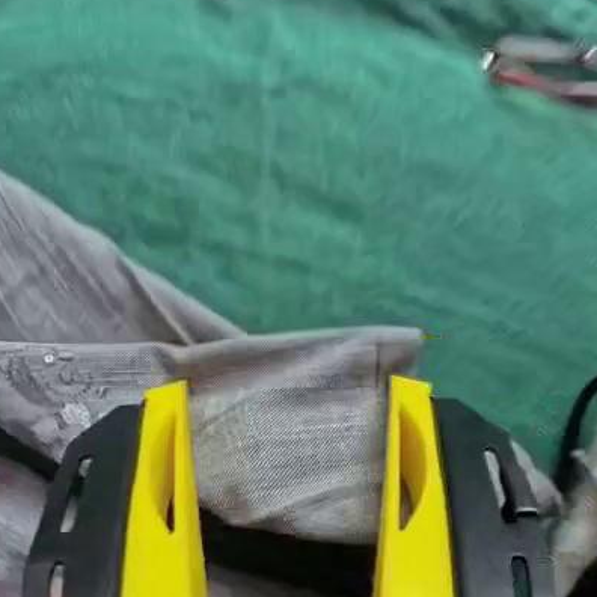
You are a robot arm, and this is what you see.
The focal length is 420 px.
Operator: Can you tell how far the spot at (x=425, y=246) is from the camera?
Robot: Approximately 9.2 inches.
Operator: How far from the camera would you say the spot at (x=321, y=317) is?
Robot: Approximately 8.6 inches.
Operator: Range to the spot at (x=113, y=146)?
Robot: Approximately 9.7 inches.
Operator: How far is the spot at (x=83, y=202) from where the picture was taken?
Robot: Approximately 9.2 inches.
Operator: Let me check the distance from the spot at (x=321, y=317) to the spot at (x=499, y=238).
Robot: Approximately 4.7 inches.
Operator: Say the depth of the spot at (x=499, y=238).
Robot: Approximately 9.4 inches.
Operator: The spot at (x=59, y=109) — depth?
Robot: Approximately 10.0 inches.
